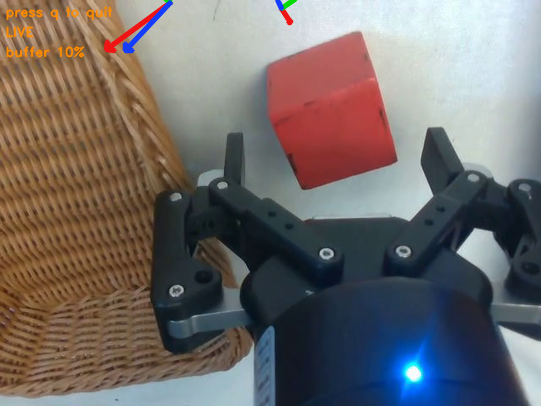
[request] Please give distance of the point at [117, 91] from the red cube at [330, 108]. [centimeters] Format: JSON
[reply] {"estimate_cm": 8.7}
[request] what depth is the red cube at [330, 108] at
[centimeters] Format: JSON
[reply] {"estimate_cm": 21.9}
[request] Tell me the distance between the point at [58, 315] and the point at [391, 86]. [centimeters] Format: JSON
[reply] {"estimate_cm": 27.1}
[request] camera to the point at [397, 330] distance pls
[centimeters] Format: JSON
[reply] {"estimate_cm": 10.7}
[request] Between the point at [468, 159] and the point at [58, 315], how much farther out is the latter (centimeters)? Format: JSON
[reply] {"estimate_cm": 6.3}
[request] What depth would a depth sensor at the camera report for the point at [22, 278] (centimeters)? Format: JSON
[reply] {"estimate_cm": 34.7}
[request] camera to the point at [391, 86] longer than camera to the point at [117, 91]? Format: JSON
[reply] {"estimate": true}
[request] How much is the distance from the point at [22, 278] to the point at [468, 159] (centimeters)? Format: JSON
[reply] {"estimate_cm": 29.5}
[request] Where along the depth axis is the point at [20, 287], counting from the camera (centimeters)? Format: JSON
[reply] {"estimate_cm": 35.2}
